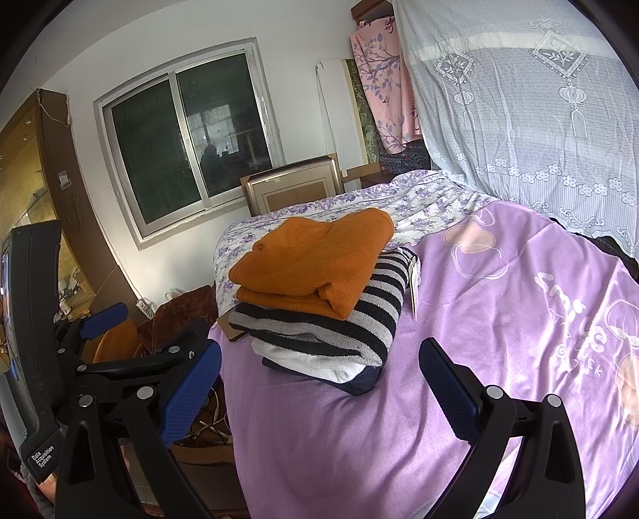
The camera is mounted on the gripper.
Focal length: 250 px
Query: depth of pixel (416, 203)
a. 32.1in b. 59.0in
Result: a
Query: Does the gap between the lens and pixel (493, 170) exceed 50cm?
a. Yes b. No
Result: a
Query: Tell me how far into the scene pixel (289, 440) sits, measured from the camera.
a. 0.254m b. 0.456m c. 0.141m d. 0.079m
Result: a
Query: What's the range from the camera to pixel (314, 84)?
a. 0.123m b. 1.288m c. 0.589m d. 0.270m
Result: b
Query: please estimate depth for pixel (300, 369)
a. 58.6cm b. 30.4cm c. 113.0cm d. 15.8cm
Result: b
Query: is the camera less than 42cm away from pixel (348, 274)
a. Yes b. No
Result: a
